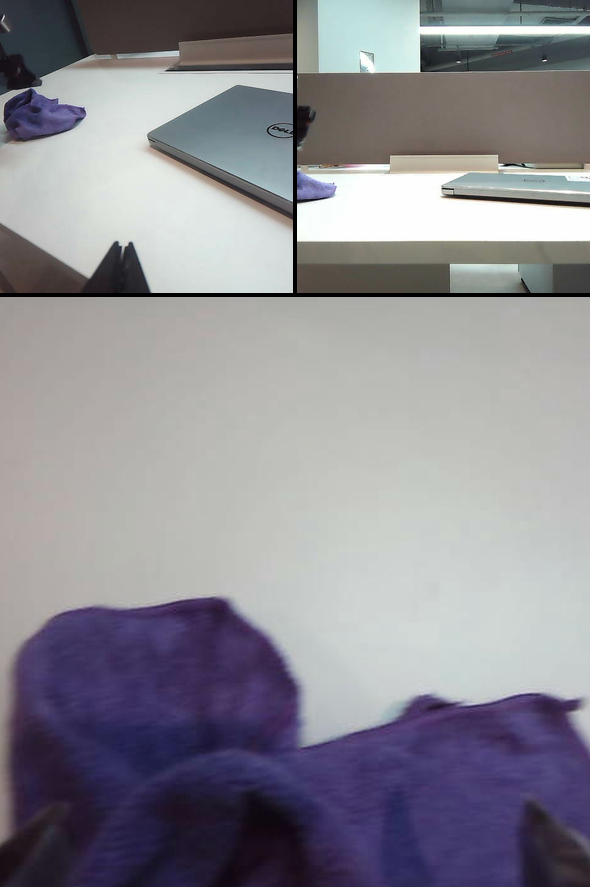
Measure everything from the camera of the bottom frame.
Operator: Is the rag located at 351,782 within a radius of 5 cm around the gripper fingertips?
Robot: No.
